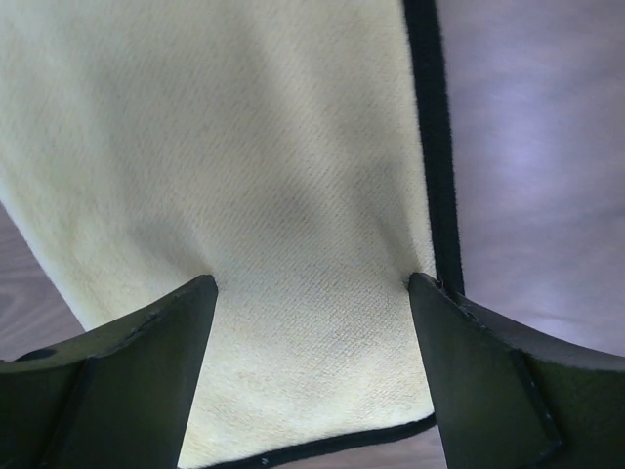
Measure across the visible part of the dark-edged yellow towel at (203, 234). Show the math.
Real size ≈ 16.4 cm
Endpoints: (22, 234), (430, 234)
Size in the image = 430 - 22 = 408 px
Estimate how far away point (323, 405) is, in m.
0.19
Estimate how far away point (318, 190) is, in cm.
13.5
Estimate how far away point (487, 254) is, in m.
0.14
